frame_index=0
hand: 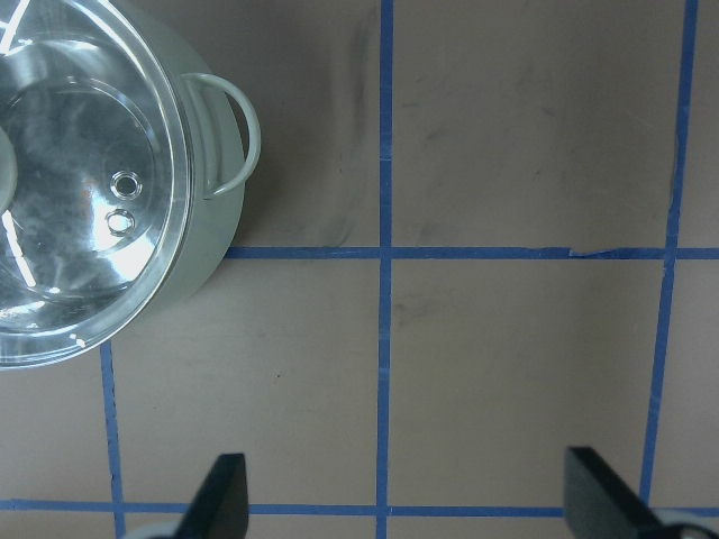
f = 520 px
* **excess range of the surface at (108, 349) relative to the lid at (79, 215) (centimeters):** 10.6
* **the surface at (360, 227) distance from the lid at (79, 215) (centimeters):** 20.5
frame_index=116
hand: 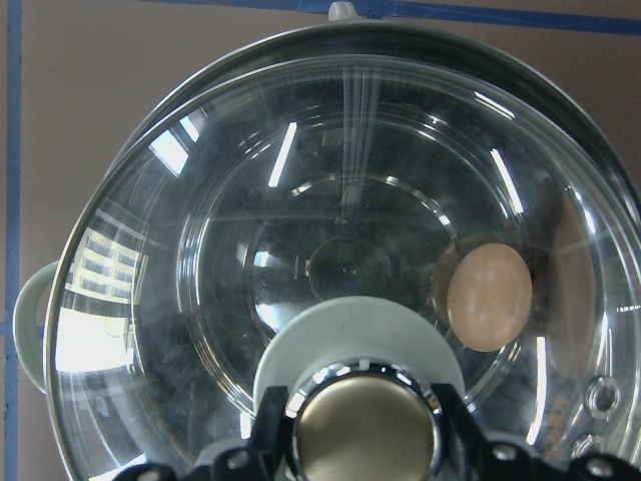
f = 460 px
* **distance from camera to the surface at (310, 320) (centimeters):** 14.9
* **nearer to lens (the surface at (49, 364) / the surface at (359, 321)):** surface at (359, 321)
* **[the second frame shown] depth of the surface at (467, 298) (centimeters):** 24.7
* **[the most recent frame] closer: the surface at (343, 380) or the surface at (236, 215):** surface at (343, 380)
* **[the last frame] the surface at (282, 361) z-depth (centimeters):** 14.6
